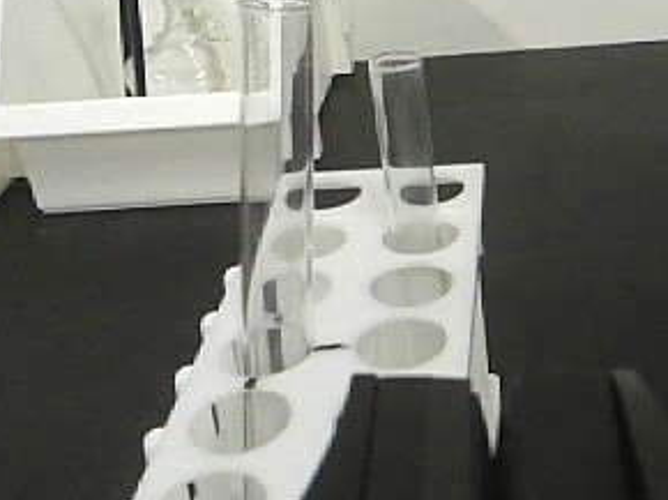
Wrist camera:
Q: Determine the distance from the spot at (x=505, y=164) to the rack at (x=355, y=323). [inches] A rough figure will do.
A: 12 inches.
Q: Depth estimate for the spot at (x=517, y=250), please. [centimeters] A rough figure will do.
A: 52 centimeters.
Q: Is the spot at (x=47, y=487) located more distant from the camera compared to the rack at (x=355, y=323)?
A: Yes.
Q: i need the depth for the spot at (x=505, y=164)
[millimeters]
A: 597 millimeters.
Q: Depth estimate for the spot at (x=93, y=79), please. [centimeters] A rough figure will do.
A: 70 centimeters.
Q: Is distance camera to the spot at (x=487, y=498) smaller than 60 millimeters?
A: No.
